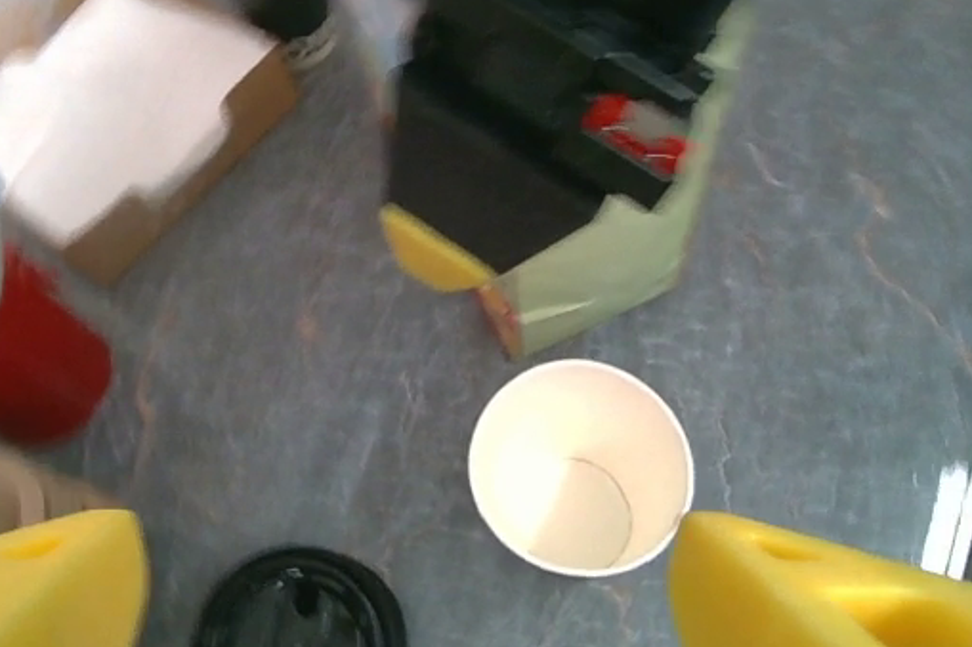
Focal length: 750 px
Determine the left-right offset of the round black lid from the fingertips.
1.9 inches to the left

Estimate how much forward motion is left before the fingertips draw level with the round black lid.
6.5 inches

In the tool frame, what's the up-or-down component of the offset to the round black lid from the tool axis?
9.2 inches down

